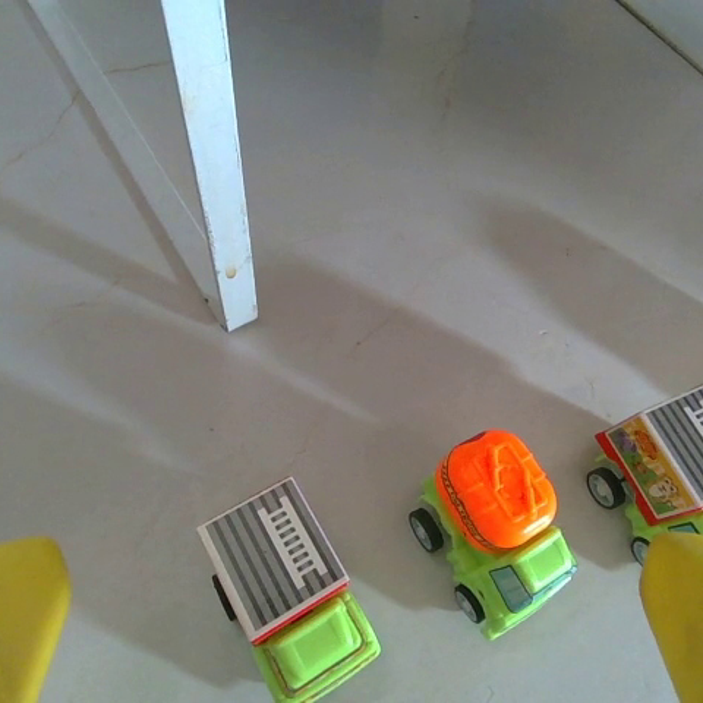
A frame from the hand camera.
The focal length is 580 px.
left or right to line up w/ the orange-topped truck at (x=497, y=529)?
Right

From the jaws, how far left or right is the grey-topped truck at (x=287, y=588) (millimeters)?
Left 14 mm

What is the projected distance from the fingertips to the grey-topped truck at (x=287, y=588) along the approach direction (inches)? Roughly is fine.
1 in

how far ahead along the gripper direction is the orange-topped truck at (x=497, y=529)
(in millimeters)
41 mm

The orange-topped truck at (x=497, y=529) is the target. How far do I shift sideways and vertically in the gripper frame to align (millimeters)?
Right 36 mm, down 30 mm

